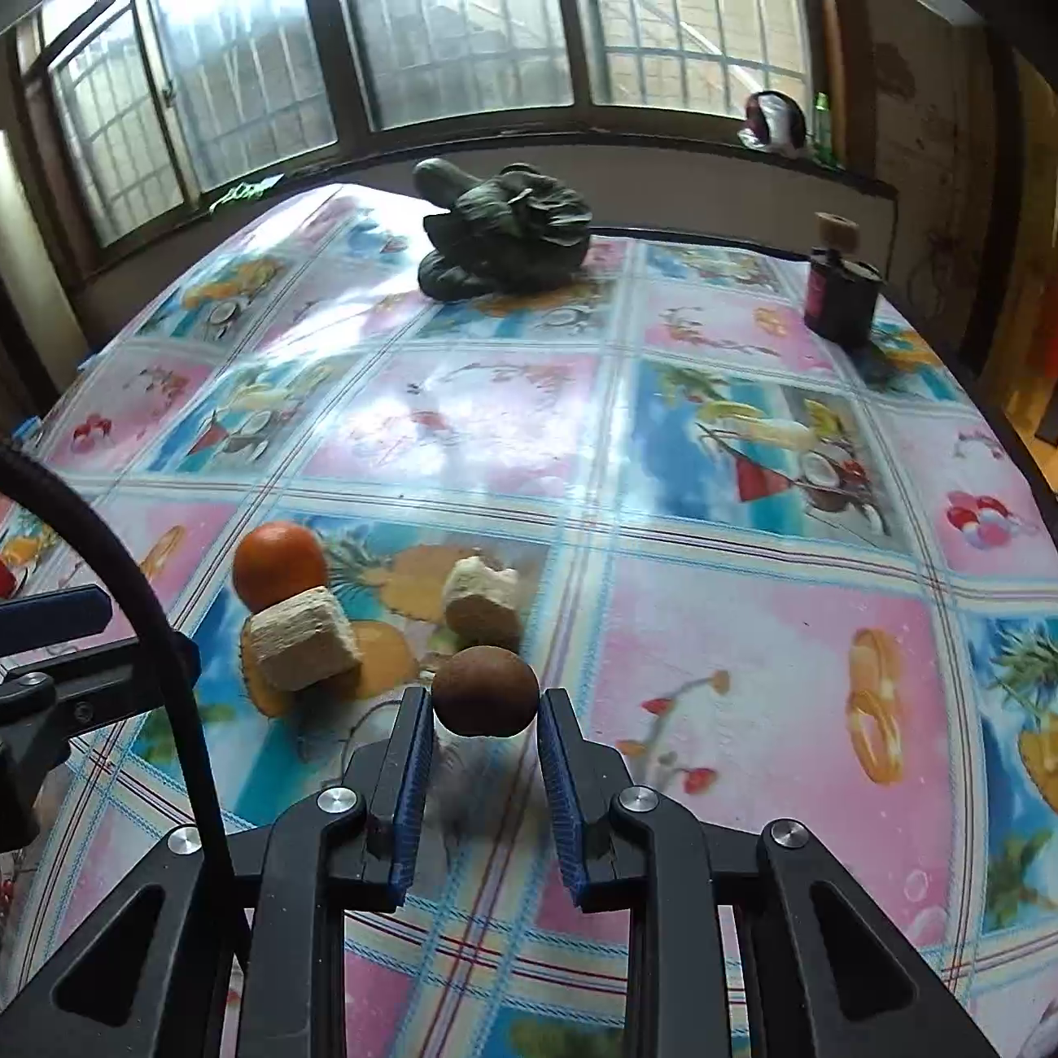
To grasp the brown round fruit at pixel (483, 691), what opening width is needed? 2.6 centimeters.
Quick one: depth of the brown round fruit at pixel (483, 691)? 11.4 centimeters.
